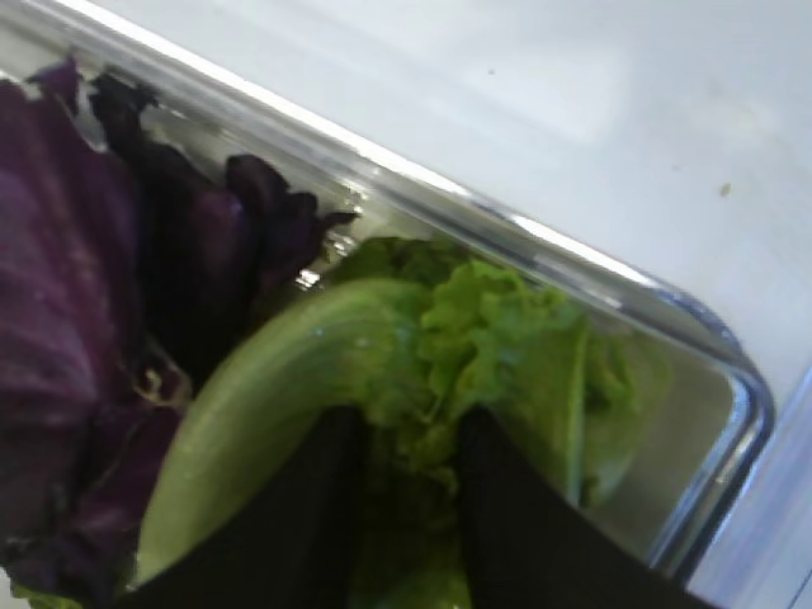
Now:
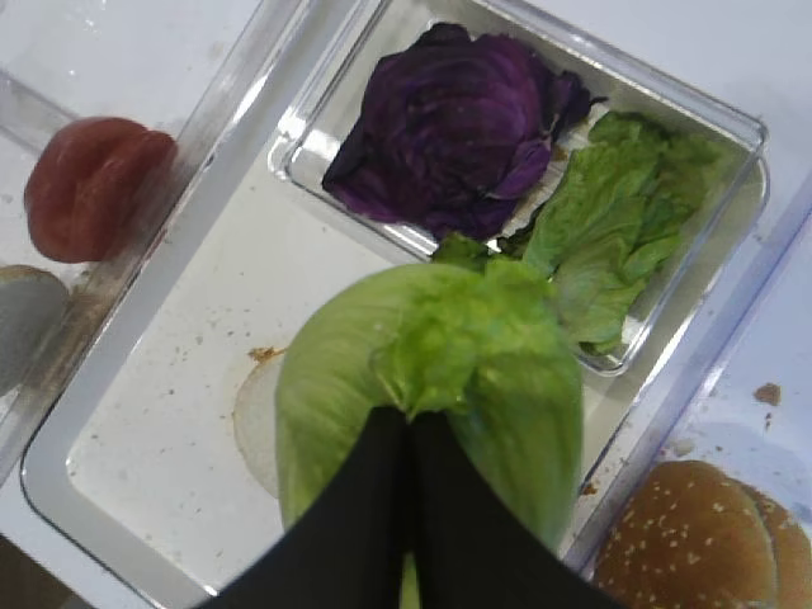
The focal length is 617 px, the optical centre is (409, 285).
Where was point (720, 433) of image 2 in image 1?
out of view
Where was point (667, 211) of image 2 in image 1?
hidden
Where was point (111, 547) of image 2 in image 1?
out of view
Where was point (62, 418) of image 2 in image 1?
out of view
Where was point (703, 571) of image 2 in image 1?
out of view
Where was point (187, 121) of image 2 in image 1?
out of view
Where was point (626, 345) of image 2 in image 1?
out of view
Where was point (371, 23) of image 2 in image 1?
out of view
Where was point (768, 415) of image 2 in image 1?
out of view
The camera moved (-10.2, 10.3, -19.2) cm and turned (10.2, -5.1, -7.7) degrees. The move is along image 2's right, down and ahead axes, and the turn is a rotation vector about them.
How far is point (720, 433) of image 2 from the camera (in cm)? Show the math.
In image 1: out of view, so can't triangulate
Depth ≈ 31.8 cm
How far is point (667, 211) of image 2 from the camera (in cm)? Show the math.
In image 1: hidden, so can't triangulate
Depth ≈ 29.9 cm
